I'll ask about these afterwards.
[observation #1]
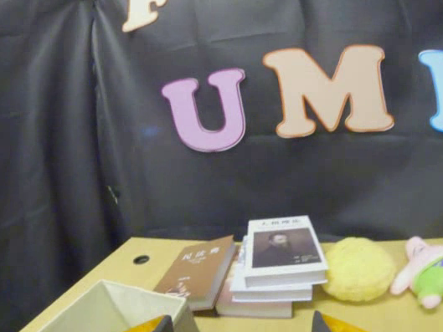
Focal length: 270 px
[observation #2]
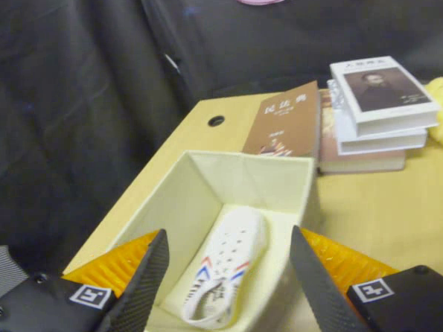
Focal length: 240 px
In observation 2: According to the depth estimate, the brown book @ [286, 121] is 498 mm from the camera.
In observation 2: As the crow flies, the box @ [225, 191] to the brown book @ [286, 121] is 222 mm.
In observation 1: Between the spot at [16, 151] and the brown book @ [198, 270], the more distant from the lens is the spot at [16, 151].
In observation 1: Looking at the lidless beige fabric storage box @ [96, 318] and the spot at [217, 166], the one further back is the spot at [217, 166].
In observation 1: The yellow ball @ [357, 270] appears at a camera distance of 458 mm.
